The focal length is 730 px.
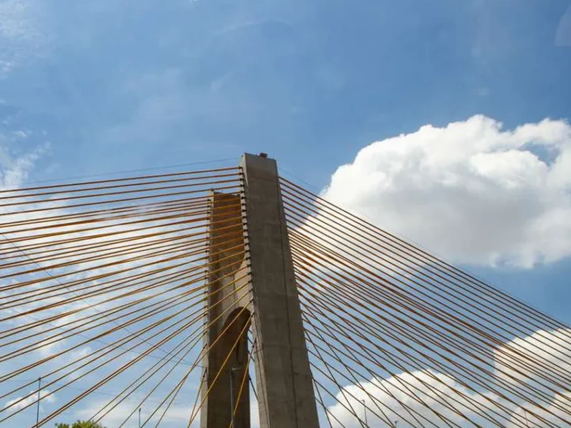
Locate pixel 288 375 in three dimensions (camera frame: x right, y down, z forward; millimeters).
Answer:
(96, 5832, 26395)

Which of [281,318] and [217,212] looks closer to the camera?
[281,318]

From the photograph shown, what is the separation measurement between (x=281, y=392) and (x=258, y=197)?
799cm

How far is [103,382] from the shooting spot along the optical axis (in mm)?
23431

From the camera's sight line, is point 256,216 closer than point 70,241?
No

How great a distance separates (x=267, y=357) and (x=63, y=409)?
24.3 feet

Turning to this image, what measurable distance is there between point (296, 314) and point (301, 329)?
0.65 meters

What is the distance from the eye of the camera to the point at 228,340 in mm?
32960

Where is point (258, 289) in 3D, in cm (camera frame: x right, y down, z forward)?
(-103, 283, 2739)

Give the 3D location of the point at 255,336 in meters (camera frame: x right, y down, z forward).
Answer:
(-1.10, 4.47, 26.74)

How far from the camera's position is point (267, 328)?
87.7 feet

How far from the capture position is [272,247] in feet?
94.1

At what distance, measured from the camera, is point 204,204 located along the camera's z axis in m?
29.2

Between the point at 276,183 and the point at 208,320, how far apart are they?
726 cm

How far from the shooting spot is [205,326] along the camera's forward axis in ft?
96.5

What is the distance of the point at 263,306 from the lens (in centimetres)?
2714

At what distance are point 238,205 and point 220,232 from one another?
2.22 meters

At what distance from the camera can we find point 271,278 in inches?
1103

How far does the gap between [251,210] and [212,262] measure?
3015 mm

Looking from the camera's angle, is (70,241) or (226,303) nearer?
(70,241)

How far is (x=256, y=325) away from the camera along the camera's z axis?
26821 mm
